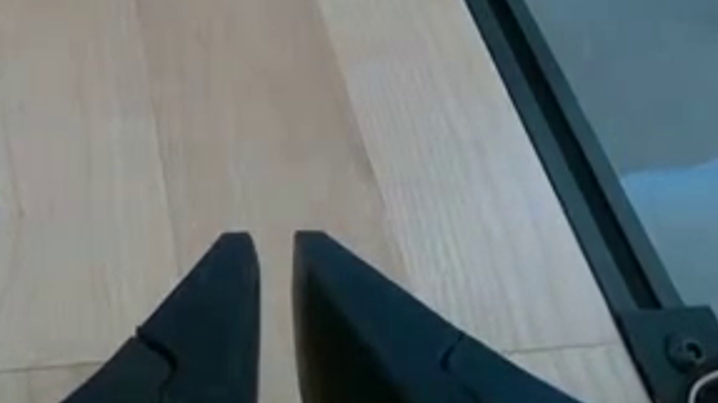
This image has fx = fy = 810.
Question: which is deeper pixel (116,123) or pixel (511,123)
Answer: Pixel (511,123)

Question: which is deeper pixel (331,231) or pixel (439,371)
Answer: Pixel (331,231)

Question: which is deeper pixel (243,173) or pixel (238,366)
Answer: Pixel (243,173)

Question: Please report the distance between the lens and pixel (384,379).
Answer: Roughly 7.2 centimetres

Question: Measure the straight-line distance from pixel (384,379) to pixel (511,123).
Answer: Roughly 14.3 centimetres

